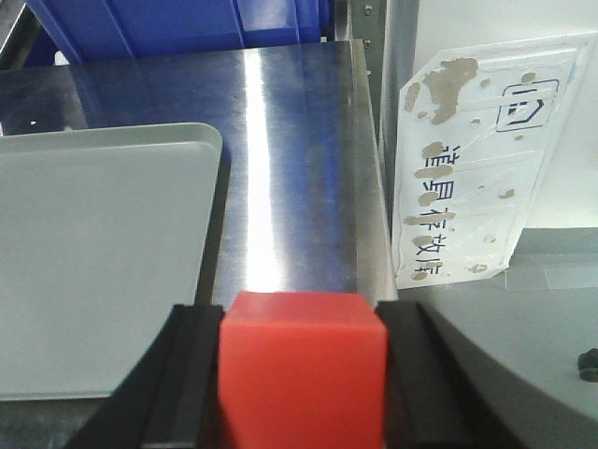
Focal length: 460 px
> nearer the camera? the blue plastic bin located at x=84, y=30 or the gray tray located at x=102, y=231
The gray tray
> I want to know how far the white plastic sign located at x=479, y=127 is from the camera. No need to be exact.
33 inches
